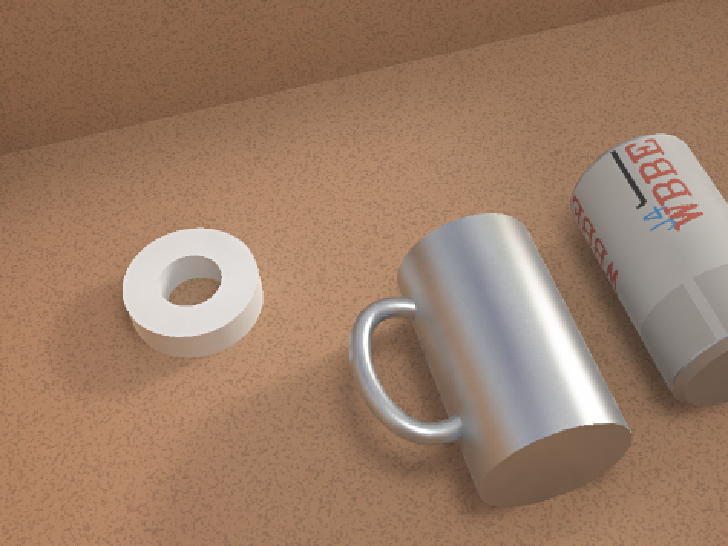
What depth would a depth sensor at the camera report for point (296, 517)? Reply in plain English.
Point (296, 517) sits about 41.5 cm away.
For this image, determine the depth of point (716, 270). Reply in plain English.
Somewhere near 40.5 cm.
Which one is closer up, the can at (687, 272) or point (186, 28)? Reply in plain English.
I'd say the can at (687, 272).
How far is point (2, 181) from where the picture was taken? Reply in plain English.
The depth is 54.8 cm.
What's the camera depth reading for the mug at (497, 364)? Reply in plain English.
I'd estimate 38.2 cm.
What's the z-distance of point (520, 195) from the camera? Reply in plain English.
Maybe 52.3 cm.
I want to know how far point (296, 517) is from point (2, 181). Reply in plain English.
About 27.6 cm apart.
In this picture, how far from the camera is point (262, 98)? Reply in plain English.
About 58.0 cm from the camera.
